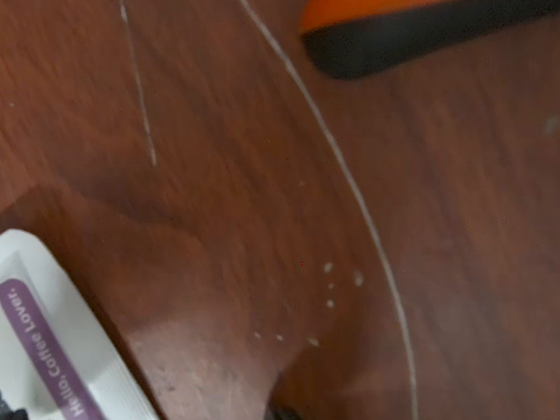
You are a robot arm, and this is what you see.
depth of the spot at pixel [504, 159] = 8.8 centimetres
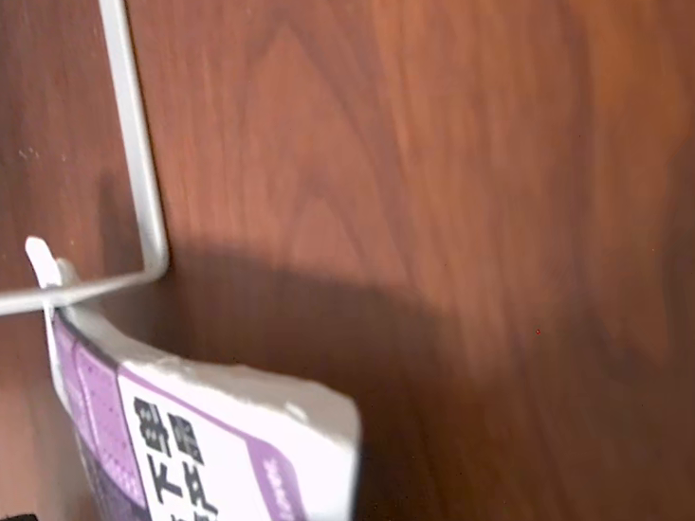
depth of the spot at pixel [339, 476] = 7.6 centimetres
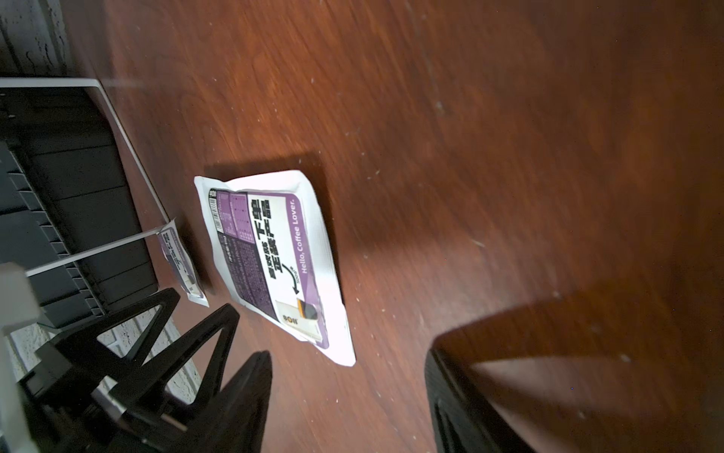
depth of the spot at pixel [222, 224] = 16.6 centimetres
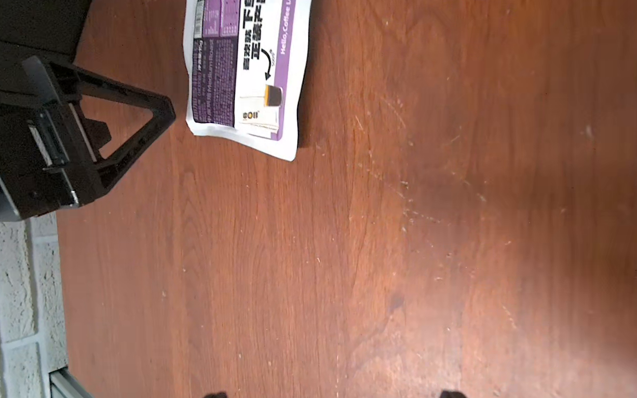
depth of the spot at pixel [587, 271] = 11.8 centimetres
